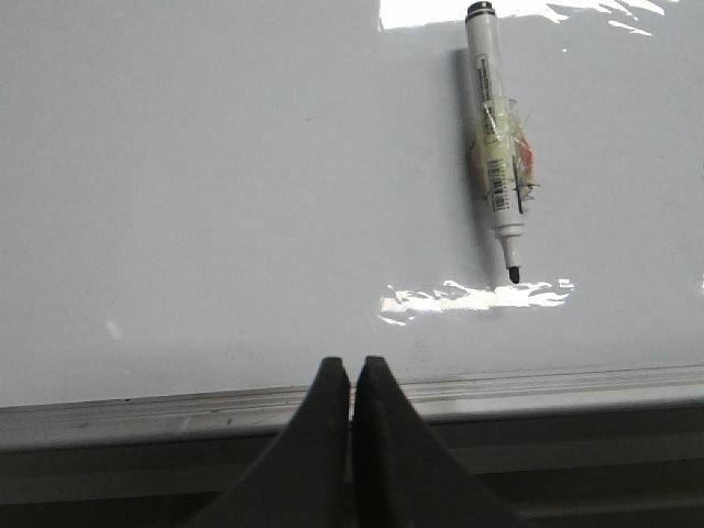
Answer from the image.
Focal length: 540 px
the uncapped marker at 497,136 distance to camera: 251 millimeters
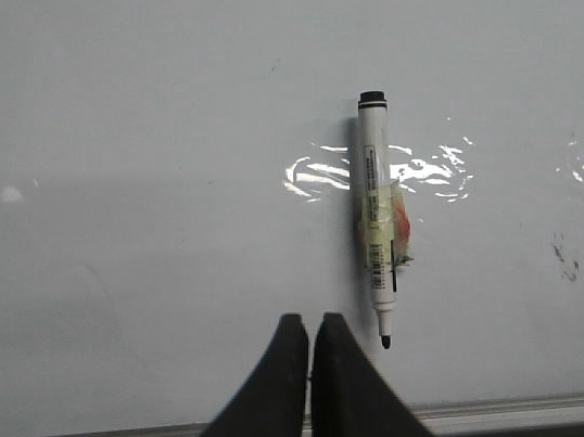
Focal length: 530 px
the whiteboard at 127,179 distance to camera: 288 millimeters
